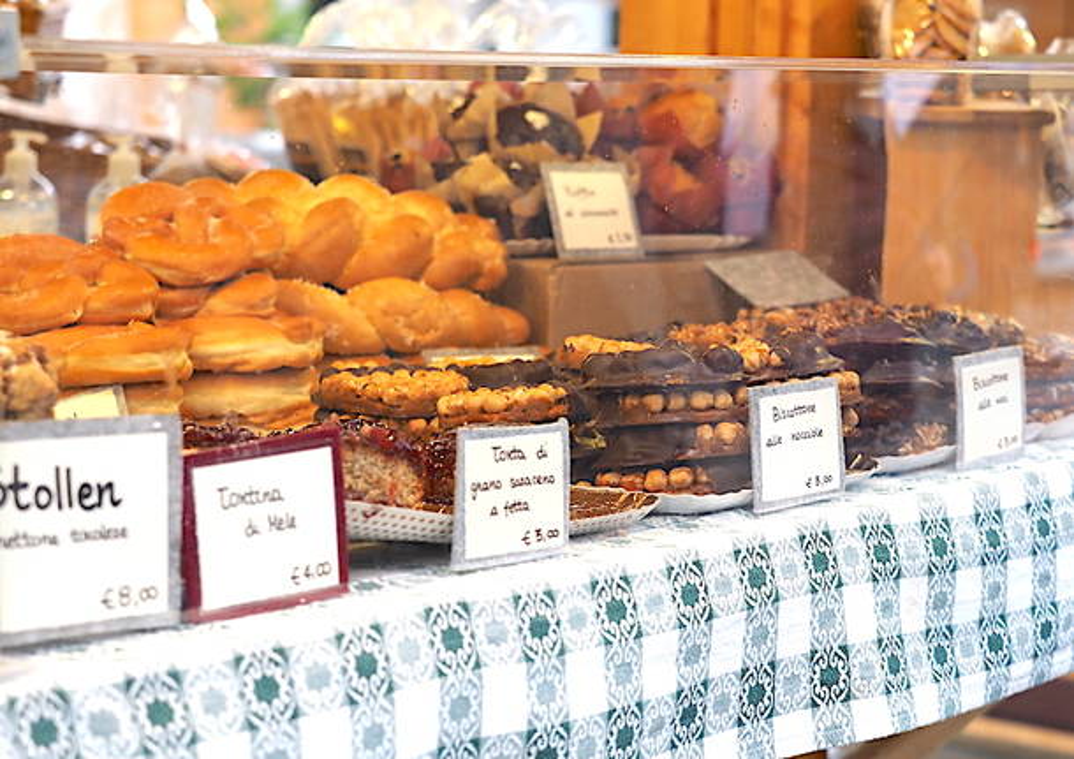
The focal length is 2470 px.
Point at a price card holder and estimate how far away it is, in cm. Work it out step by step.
Location: (264, 525)
Opposite edges: (205, 620), (323, 428)
Span in pixels = √((323 - 205)² + (620 - 428)²) = 225 px
Actual span ≈ 15.6 cm
Depth = focal length · actual span / span in pixels = 2470 · 15.6 / 225 = 171.3 cm
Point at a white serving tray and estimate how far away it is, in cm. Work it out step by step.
Location: (444, 523)
Opposite edges: (349, 523), (655, 506)
Span in pixels = √((655 - 349)² + (523 - 506)²) = 306 px
Actual span ≈ 23.1 cm
Depth = focal length · actual span / span in pixels = 2470 · 23.1 / 306 = 186.5 cm
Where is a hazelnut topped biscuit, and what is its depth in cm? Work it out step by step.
Location: (389, 391)
Opposite edges: (319, 393), (469, 388)
Span in pixels = √((469 - 319)² + (393 - 388)²) = 150 px
Actual span ≈ 11.8 cm
Depth = focal length · actual span / span in pixels = 2470 · 11.8 / 150 = 194.3 cm
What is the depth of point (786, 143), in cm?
239.4
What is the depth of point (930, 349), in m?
2.214
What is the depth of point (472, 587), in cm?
181.3
